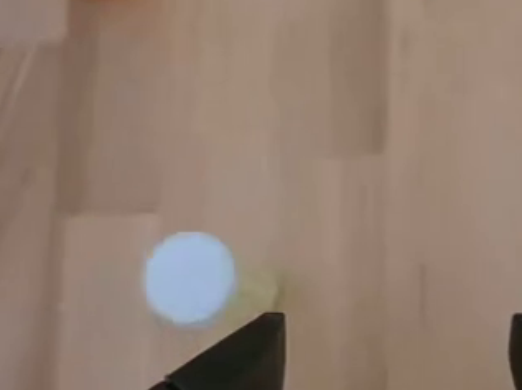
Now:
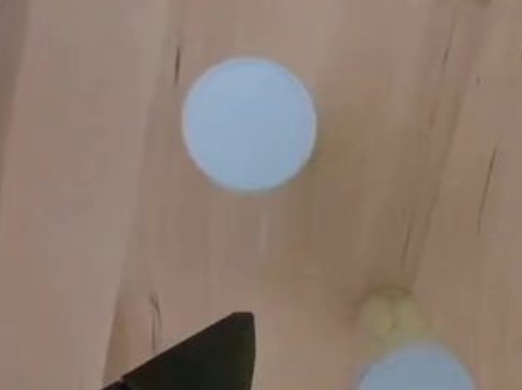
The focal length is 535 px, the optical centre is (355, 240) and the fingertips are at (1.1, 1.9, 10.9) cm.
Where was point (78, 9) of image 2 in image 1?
[96, 240]
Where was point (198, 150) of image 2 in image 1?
[157, 302]
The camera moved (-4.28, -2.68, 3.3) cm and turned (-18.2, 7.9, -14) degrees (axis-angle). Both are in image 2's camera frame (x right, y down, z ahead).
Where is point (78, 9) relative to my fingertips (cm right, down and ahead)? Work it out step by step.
Same point in image 1: (96, 240)
Lens distortion: small
Without the rotation = (96, 240) rotated by (18.2, -7.9, 14) degrees = (5, -28)
Shift in x = 5 - 78 = -73 px
Pixels from centre = 5 - 355 = -350 px
Depth = (focal length * move right - pixels from centre * move ahead) / shift = (535 * (-4.28) - (-350) * 3.3) / (-73) = (-2289.8 - (-1155)) / (-73) = -1134.8 / (-73) = 15.5 cm
Right of the camera = (x - centre x) * depth / focal length = (78 - 355) * 15.5 / 535 = -8.0 cm
Down from the camera = (y - centre y) * depth / focal length = (9 - 240) * 15.5 / 535 = -6.7 cm
Offset = (right, down, depth) - fingertips = (-8.0, -6.7, 15.5) - (1.1, 1.9, 10.9) = (-9.1, -8.6, 4.6) cm
Between the fingers? no
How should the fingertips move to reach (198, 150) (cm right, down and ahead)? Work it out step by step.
Same point in image 1: (157, 302)
Lens distortion: small
Without the rotation = (157, 302) rotated by (18.2, -7.9, 14) degrees = (72, 65)
Shift in x = 72 - 198 = -126 px
Pixels from centre = 72 - 355 = -283 px
Depth = (focal length * move right - pixels from centre * move ahead) / shift = (535 * (-4.28) - (-283) * 3.3) / (-126) = (-2289.8 - (-933.9)) / (-126) = -1355.9 / (-126) = 10.8 cm
Right of the camera = (x - centre x) * depth / focal length = (198 - 355) * 10.8 / 535 = -3.2 cm
Down from the camera = (y - centre y) * depth / focal length = (150 - 240) * 10.8 / 535 = -1.8 cm
Offset = (right, down, depth) - fingertips = (-3.2, -1.8, 10.8) - (1.1, 1.9, 10.9) = (-4.3, -3.7, -0.1) cm
Between the fingers? no
